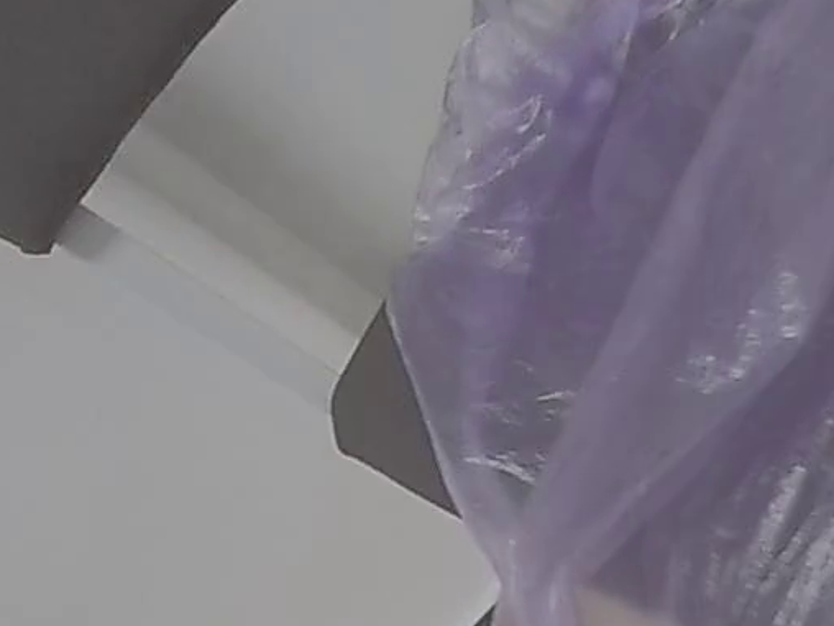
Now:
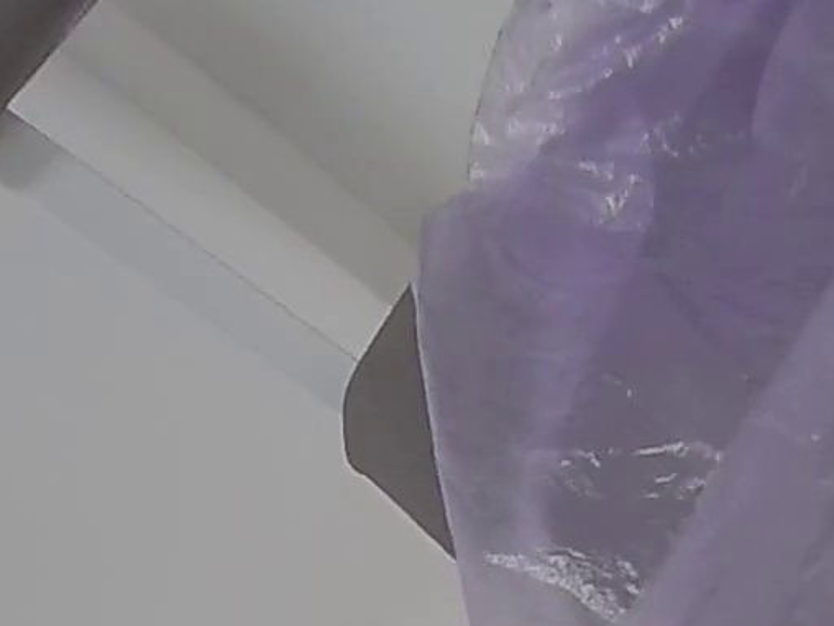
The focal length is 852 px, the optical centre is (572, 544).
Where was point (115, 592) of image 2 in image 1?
[137, 586]
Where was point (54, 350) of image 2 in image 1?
[89, 384]
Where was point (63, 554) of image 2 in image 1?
[93, 554]
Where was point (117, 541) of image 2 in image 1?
[139, 541]
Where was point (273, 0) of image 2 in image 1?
[242, 86]
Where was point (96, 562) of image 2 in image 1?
[120, 560]
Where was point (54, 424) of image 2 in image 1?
[88, 444]
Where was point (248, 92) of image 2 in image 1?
[224, 164]
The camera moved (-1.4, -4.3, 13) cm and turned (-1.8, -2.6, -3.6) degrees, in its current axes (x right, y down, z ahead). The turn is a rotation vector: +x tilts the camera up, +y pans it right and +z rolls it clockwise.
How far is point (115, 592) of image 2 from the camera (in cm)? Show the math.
Same point in image 1: (137, 586)
Lens distortion: too large to triangulate
Depth by eye ≈ 56.5 cm
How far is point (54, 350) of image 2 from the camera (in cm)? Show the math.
Same point in image 1: (89, 384)
Lens distortion: too large to triangulate
Depth by eye ≈ 45.0 cm
